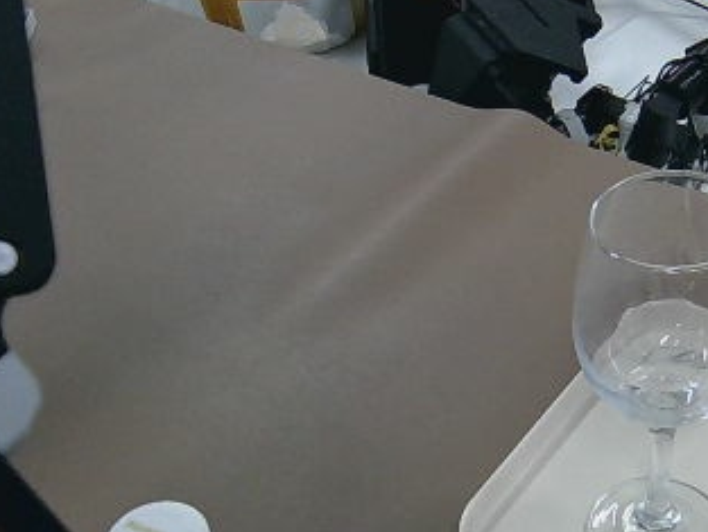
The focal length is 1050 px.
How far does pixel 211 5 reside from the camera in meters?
1.19

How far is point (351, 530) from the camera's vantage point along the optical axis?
549 mm

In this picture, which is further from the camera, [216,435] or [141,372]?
[141,372]

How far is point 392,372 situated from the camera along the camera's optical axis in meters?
0.64

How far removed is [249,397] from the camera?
0.64 meters

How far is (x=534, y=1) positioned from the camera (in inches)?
37.74

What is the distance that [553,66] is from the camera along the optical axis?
0.93m

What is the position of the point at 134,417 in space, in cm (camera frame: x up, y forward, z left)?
(-9.4, 64.7, 13.5)

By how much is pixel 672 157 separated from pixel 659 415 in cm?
50.1

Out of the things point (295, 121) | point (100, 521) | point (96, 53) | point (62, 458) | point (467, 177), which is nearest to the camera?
point (100, 521)

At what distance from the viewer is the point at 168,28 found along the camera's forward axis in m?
1.08

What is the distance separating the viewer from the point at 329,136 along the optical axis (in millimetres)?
866

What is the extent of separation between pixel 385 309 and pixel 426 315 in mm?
29

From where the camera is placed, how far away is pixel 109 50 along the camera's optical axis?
1059mm

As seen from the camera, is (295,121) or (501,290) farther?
(295,121)

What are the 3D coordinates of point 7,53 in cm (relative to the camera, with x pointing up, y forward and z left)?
(3.0, 15.6, 4.9)

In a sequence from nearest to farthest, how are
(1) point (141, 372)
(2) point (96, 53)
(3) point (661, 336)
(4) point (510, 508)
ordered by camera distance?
1. (3) point (661, 336)
2. (4) point (510, 508)
3. (1) point (141, 372)
4. (2) point (96, 53)

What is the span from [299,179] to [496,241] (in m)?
0.18

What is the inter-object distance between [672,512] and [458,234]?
279 millimetres

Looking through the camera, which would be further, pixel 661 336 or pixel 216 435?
pixel 216 435

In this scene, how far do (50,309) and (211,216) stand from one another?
0.453 feet

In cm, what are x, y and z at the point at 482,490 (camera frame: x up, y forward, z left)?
(-11.8, 54.0, -6.8)

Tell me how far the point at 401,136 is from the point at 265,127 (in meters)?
0.12
